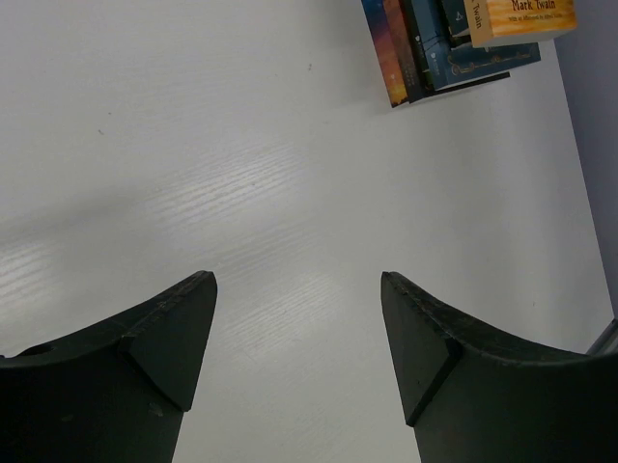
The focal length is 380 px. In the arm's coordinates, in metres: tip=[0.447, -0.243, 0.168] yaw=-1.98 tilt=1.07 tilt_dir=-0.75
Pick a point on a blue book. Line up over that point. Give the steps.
Blue book: pixel (454, 67)
Spot straight below the gripper: (198, 273)
Error right in the image ~ 0.190 m
Error up in the image ~ 0.174 m
Image right, in the arm's axes = (cos(yaw), sin(yaw)) = (cos(-1.98), sin(-1.98)) = (-0.398, -0.917)
Image up, in the arm's axes = (-sin(yaw), cos(yaw)) = (0.917, -0.398)
Move = error right * image right + error up * image up = 0.190 * (-0.398, -0.917) + 0.174 * (0.917, -0.398) = (0.084, -0.243) m
New position = tip + move = (0.447, -0.243) + (0.084, -0.243) = (0.531, -0.486) m
Length of the move = sqrt(0.084**2 + (-0.243)**2) = 0.257 m
Lined up before moving (within 0.02 m)? 0.257 >= 0.02, so no
